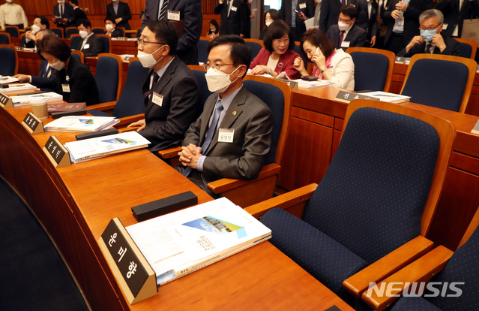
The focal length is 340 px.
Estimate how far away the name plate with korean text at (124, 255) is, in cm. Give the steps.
Edge pixels: (110, 220), (151, 297)
Real span ≈ 20.1 cm
Span in the image = √((151 - 110)² + (297 - 220)²) = 87 px
Distance = focal length · real span / span in the image = 340 · 20.1 / 87 = 78.6 cm
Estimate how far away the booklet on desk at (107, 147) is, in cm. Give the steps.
Edge pixels: (69, 155), (146, 139)
Real span ≈ 36.6 cm
Span in the image = √((146 - 69)² + (155 - 139)²) = 79 px
Distance = focal length · real span / span in the image = 340 · 36.6 / 79 = 157.5 cm
